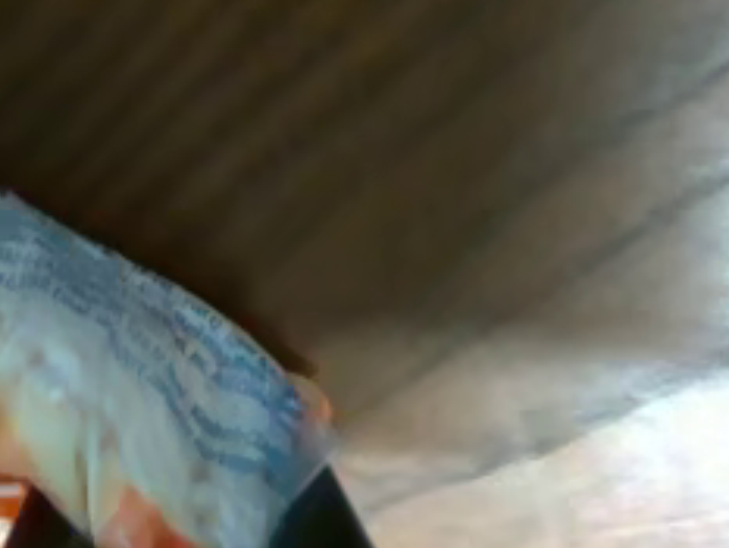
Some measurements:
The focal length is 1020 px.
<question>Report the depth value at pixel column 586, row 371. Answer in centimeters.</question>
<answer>10 cm.</answer>
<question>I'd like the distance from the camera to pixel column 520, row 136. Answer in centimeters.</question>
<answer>9 cm.</answer>
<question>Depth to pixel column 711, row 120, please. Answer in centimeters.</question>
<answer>8 cm.</answer>
